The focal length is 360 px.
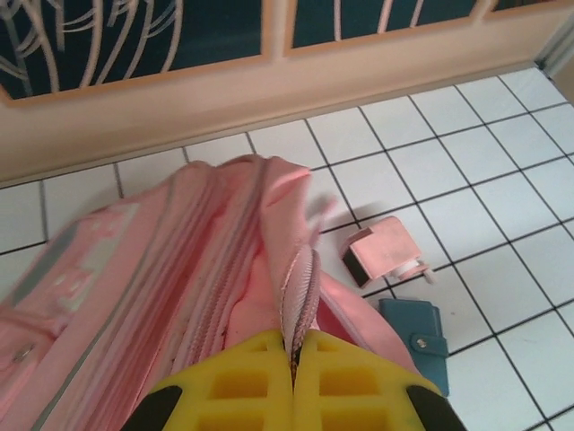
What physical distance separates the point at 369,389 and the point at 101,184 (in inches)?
20.29

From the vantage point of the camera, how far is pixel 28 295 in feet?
0.879

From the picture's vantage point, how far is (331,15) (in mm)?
468

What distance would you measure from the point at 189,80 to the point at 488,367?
0.525m

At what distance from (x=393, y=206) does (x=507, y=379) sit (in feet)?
0.837

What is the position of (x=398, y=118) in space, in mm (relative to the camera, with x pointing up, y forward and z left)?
(167, 600, -192)

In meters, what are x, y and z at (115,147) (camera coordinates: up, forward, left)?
(0.103, 0.520, 0.251)

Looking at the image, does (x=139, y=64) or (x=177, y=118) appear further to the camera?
(x=177, y=118)

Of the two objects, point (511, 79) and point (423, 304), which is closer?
point (423, 304)

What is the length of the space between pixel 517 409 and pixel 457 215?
252 millimetres

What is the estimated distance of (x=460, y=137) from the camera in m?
0.592

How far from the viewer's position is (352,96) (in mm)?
611

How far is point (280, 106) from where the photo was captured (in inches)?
22.69

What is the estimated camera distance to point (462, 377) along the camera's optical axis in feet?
1.369

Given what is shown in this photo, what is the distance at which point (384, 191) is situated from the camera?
530mm

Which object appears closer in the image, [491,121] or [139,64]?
[139,64]

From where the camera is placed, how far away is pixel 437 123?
0.603 m

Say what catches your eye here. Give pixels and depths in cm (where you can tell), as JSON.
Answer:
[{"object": "teal wallet", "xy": [415, 331], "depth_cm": 42.2}, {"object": "large soft pink fabric backpack", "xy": [160, 259]}]
